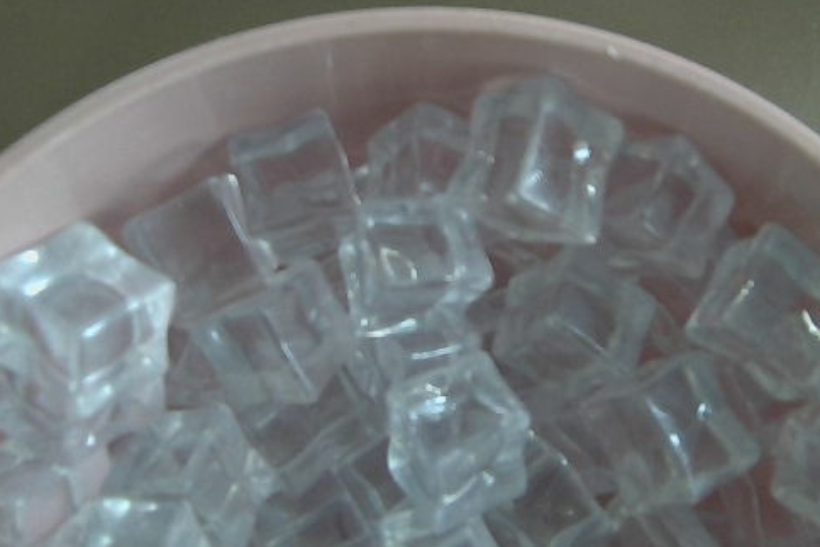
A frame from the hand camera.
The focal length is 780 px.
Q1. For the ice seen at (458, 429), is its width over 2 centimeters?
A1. Yes

